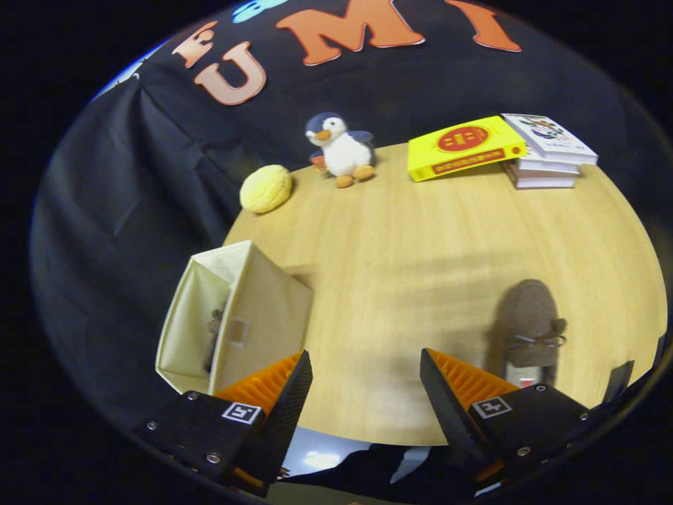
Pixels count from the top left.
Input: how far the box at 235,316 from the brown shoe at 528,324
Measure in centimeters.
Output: 32.7 centimeters
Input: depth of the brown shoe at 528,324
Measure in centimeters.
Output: 16.7 centimeters
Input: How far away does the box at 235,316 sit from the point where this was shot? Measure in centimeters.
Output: 23.9 centimeters
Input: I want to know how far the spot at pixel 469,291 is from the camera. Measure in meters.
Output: 0.288 meters
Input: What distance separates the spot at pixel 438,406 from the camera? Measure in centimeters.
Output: 8.2 centimeters
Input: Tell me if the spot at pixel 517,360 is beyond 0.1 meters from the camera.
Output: Yes
